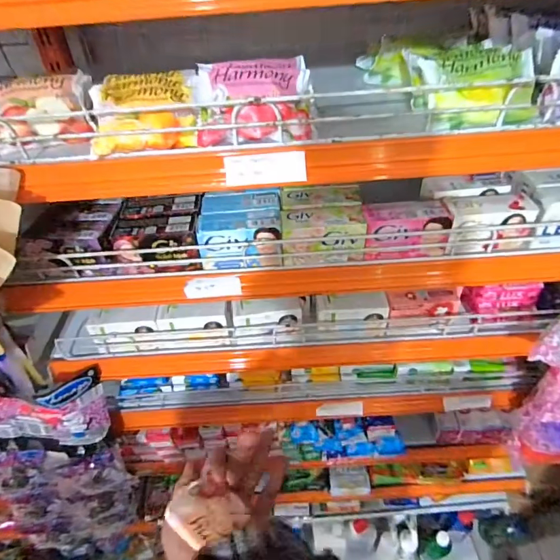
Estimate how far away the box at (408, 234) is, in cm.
44.4
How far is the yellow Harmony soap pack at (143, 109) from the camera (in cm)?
38.7
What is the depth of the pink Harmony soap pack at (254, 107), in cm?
37.1
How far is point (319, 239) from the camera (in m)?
0.43
